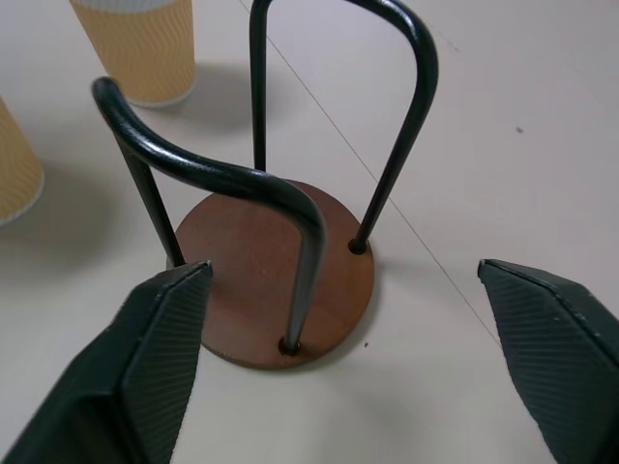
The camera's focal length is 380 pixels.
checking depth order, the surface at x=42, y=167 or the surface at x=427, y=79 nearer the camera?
the surface at x=427, y=79
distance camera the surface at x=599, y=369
2.4 inches
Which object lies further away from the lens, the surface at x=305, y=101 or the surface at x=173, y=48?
the surface at x=305, y=101
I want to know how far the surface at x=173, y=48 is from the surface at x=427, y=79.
7.0 inches
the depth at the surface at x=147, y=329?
2.5 inches
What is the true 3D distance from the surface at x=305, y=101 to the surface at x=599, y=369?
10.3 inches
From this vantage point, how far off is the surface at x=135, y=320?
2.6 inches
